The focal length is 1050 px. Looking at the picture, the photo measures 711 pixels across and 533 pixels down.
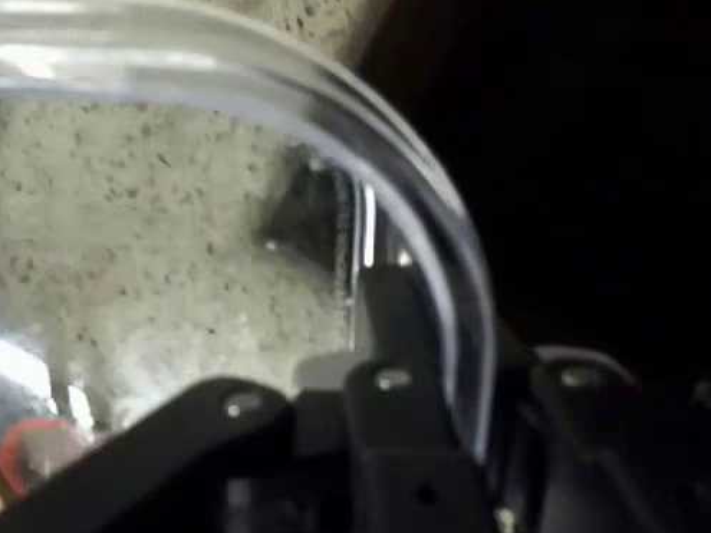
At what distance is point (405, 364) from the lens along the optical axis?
0.440ft

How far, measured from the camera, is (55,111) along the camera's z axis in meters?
0.42

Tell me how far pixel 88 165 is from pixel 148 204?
3.0cm

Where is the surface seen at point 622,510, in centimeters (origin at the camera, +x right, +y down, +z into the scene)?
(2.5, 2.3, 10.3)

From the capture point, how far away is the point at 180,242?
1.375 ft

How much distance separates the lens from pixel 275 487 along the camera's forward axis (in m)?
0.12

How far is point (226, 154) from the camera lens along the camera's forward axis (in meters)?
0.41

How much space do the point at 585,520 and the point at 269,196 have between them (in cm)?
31.2

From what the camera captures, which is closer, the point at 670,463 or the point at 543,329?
the point at 670,463

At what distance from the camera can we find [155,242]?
0.42m

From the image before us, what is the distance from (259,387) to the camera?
12.5 centimetres

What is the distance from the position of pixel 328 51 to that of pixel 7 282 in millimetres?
163

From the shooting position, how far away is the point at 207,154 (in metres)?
0.41

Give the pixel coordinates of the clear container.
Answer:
(56, 52)

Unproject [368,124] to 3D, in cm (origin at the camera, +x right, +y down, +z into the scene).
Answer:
(0.1, -1.9, 14.0)

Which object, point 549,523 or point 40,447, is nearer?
point 549,523

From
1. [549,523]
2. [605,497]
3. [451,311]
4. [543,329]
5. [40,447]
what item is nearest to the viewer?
[605,497]

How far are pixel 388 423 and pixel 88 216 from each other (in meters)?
0.33
